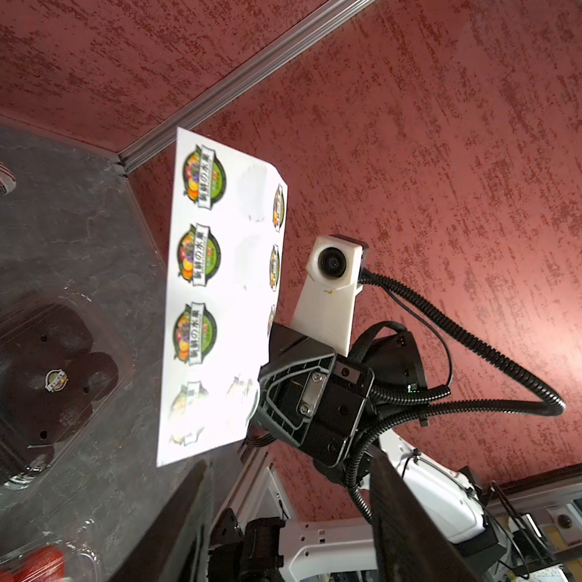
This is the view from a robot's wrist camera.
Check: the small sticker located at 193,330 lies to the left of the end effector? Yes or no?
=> Yes
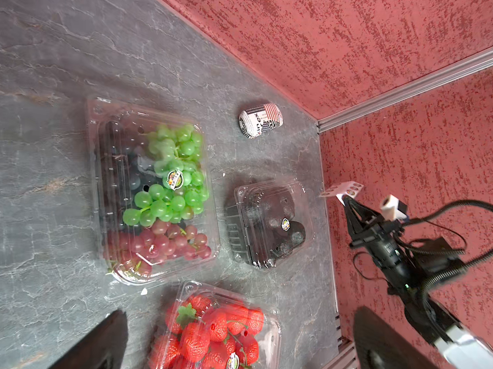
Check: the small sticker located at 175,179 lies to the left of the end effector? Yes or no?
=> Yes
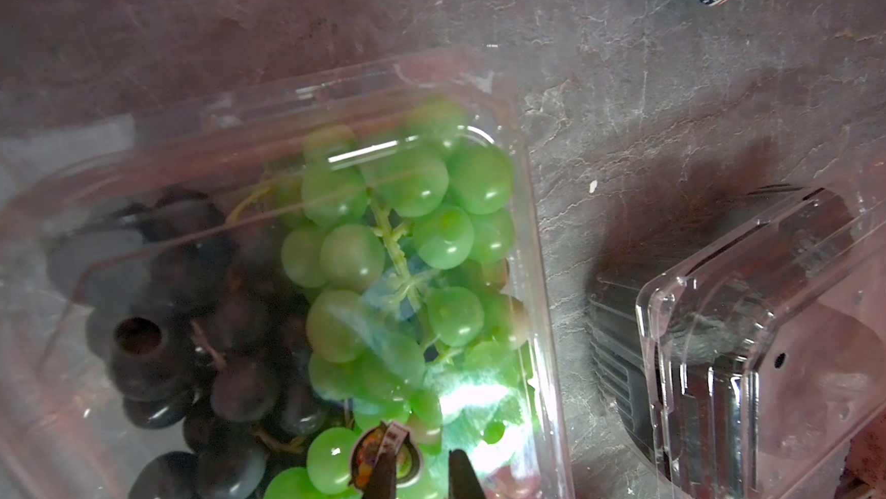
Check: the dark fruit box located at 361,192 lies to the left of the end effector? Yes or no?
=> Yes
